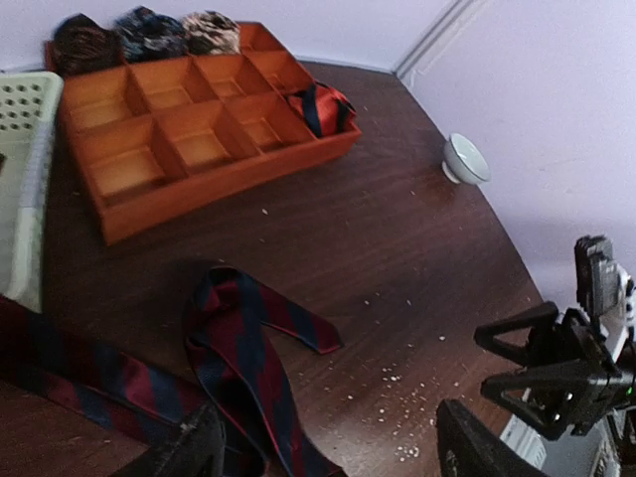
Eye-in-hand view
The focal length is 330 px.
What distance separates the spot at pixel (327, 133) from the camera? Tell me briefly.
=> Around 0.393 meters.
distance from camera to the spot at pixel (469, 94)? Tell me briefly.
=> 0.677 meters, roughly.
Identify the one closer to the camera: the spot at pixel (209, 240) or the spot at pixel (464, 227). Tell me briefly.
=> That would be the spot at pixel (209, 240).
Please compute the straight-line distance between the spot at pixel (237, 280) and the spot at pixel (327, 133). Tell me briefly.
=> That's roughly 0.212 meters.
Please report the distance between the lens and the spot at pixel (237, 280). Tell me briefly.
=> Around 0.294 meters.
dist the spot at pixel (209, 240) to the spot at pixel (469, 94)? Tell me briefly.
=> ~0.676 meters
